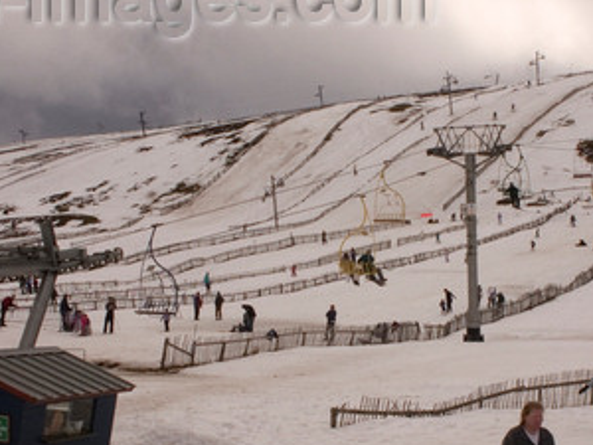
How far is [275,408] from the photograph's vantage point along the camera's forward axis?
21.4 meters

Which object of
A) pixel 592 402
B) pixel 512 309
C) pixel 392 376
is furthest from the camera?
pixel 512 309

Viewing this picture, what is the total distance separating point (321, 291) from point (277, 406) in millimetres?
25911

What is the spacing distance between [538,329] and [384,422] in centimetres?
1811

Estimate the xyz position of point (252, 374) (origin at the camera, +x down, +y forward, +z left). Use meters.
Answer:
(4.50, 27.33, 1.29)

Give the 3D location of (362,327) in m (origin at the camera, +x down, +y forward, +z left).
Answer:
(4.07, 35.67, -2.58)

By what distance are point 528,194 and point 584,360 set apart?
51.4 meters

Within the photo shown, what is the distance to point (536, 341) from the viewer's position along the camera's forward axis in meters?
32.3

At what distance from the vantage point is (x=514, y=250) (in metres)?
55.5

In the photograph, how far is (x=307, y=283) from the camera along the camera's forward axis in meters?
49.3

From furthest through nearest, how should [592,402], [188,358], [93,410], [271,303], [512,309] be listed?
[271,303] → [512,309] → [188,358] → [592,402] → [93,410]

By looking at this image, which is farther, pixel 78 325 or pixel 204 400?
pixel 78 325

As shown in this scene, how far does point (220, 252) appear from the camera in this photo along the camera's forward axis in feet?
227

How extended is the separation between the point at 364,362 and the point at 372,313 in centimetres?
1192

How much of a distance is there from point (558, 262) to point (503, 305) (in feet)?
47.5

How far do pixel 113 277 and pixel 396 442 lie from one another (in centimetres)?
4694

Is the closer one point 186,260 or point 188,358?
point 188,358

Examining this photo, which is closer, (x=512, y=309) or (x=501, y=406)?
(x=501, y=406)

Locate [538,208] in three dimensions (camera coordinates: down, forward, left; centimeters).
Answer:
(-108, 7216, -1918)

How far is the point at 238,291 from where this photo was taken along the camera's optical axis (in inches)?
2012

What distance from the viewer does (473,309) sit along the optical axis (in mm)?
32085

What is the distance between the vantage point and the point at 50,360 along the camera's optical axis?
1732 centimetres

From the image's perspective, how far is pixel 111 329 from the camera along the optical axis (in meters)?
39.5
